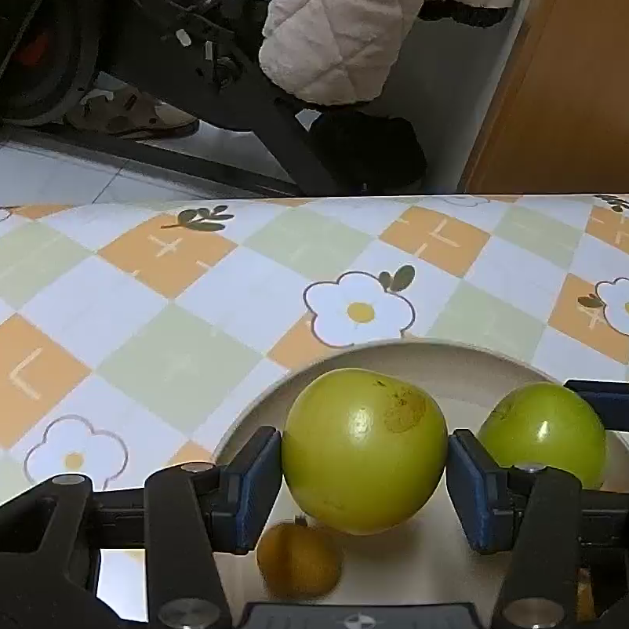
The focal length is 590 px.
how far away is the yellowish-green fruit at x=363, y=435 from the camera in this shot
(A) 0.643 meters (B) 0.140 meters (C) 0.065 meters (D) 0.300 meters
B
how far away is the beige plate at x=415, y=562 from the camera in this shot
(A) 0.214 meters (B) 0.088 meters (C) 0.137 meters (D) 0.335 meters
A
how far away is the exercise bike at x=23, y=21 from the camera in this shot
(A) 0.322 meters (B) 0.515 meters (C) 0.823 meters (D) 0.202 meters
C
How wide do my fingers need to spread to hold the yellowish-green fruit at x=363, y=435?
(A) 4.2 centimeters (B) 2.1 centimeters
A
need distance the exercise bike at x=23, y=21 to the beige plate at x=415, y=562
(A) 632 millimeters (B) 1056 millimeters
B
